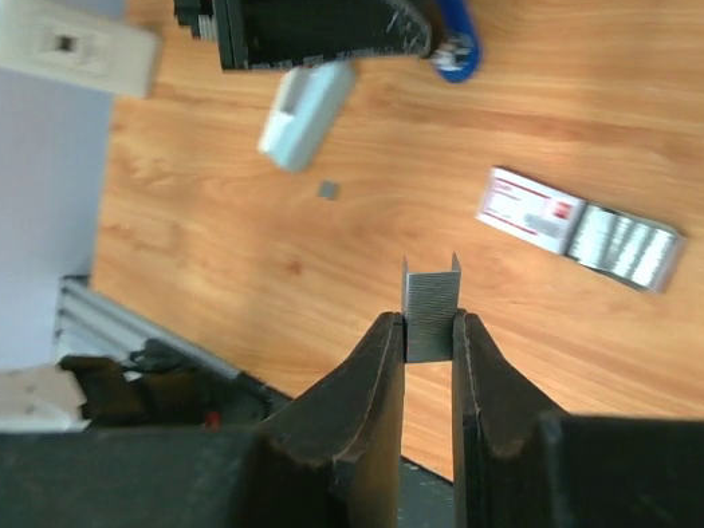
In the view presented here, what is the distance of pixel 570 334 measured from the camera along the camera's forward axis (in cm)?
36.5

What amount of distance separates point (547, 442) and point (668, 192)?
0.344 metres

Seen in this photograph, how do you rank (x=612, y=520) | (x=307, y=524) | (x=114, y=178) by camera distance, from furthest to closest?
(x=114, y=178) → (x=307, y=524) → (x=612, y=520)

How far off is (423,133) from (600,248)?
0.165m

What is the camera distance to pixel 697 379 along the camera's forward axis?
0.315 metres

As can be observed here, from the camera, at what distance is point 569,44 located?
36.2 centimetres

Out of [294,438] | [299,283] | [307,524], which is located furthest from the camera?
[299,283]

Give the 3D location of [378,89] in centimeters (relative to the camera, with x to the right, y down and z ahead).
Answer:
(2.3, -14.2, 46.6)

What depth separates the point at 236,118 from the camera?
58.1 cm

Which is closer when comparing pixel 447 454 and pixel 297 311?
pixel 447 454

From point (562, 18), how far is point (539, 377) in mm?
242

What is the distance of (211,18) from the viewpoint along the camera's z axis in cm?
22.9

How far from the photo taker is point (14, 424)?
44.1cm

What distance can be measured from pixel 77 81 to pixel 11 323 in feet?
1.114

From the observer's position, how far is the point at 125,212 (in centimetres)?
71.2

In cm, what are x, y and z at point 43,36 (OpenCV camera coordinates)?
(-28.8, -21.5, 57.7)

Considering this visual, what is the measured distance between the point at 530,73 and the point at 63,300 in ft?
2.223

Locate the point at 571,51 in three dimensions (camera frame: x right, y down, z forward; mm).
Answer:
(145, -140, 361)

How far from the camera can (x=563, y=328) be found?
1.205 ft

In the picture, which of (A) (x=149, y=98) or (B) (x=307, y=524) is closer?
(B) (x=307, y=524)

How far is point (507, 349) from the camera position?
15.52 inches

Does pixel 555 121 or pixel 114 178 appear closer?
pixel 555 121

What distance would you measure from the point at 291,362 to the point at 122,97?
39.9 cm
